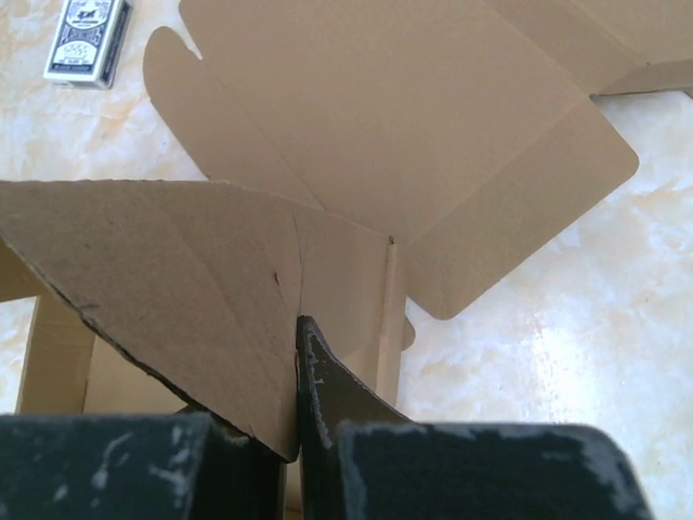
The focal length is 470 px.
| the box near x=632, y=46 fingertip range | 0.333 metres |
